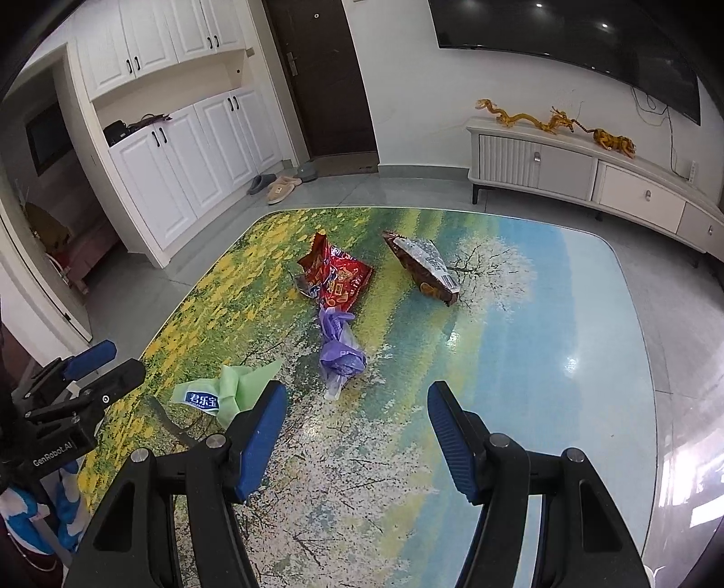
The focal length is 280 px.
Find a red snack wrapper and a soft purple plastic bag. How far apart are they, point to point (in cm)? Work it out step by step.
Red snack wrapper: at (335, 276), depth ≈ 27.3 cm
Soft purple plastic bag: at (343, 360), depth ≈ 19.6 cm
Gap in the image plane ≈ 7.1 cm
Depth gap = 27.3 − 19.6 = 7.7 cm
Total distance = √(gap in the image plane² + depth gap²) = √(7.1² + 7.7²) = 10.5 cm
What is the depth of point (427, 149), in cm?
138.2
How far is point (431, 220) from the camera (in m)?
0.350
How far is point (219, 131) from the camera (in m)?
1.588
